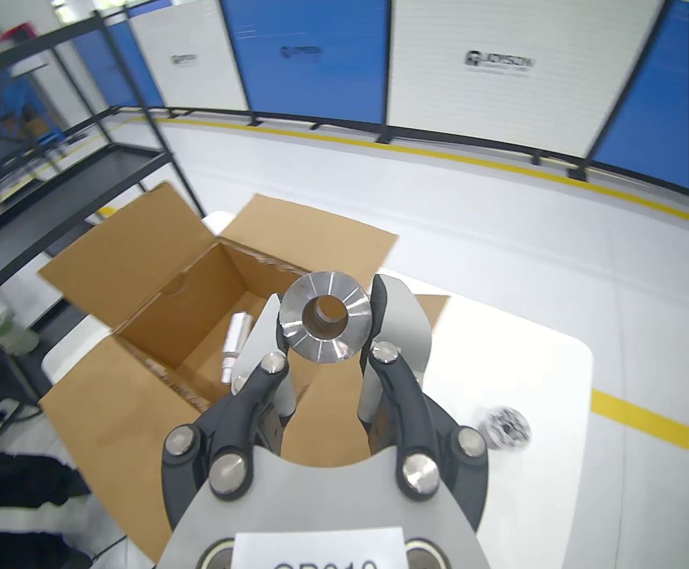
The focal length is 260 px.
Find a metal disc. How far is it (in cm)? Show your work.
Location: (321, 338)
Endpoints: (279, 317), (371, 317)
Size in pixels = 371 - 279 = 92 px
Real size ≈ 3.7 cm
Depth = focal length · real size / size in pixels = 260 · 3.7 / 92 = 10.5 cm
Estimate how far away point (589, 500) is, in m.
0.70
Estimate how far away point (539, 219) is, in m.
1.54
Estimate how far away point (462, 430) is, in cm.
6.7
